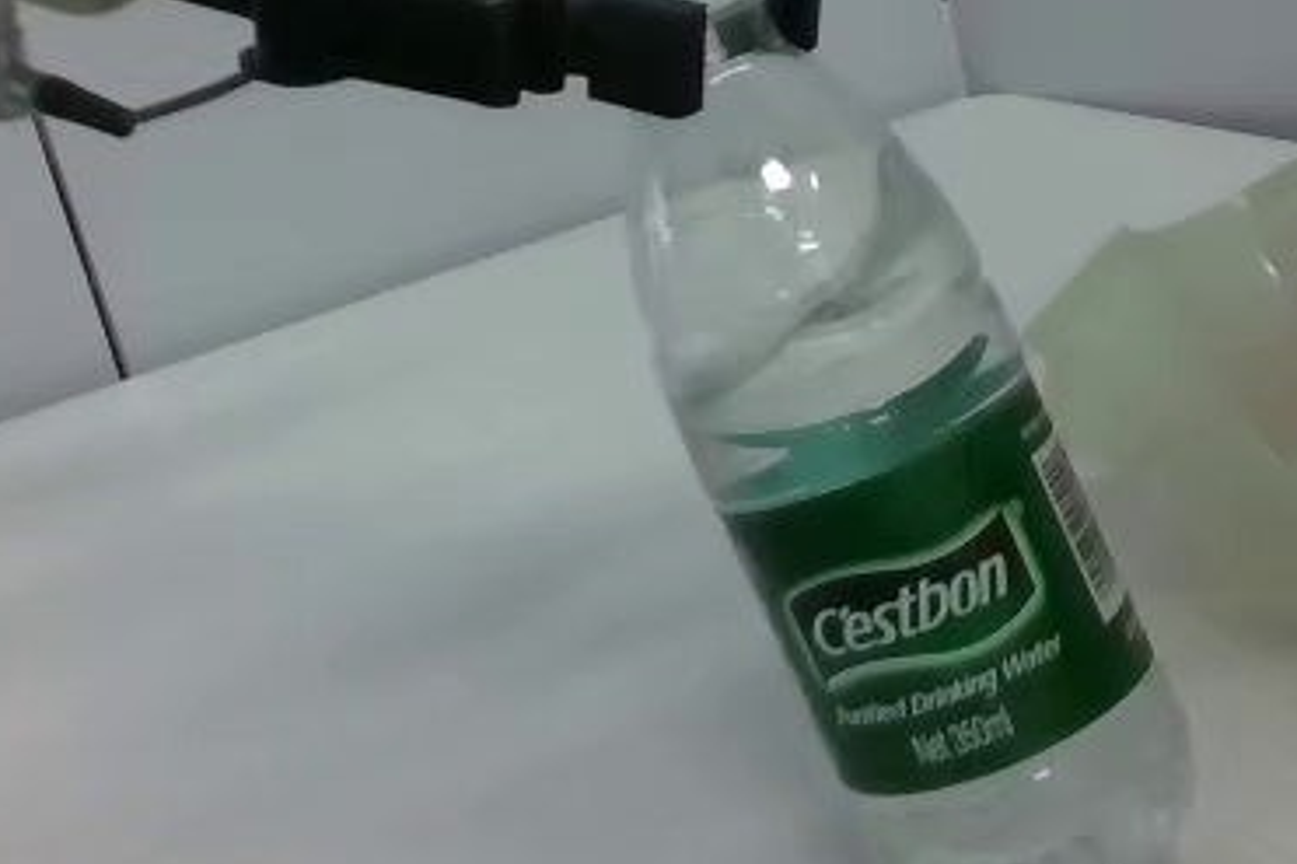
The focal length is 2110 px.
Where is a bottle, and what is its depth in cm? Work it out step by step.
Position in the image: (872, 442)
Opposite edges: (711, 496), (1024, 364)
Apparent size = √((1024 - 711)² + (496 - 364)²) = 340 px
Physical size ≈ 5.9 cm
Depth = focal length · physical size / apparent size = 2110 · 5.9 / 340 = 36.6 cm
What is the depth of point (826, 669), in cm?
37.0
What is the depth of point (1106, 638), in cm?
37.1
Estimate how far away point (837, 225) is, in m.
0.357
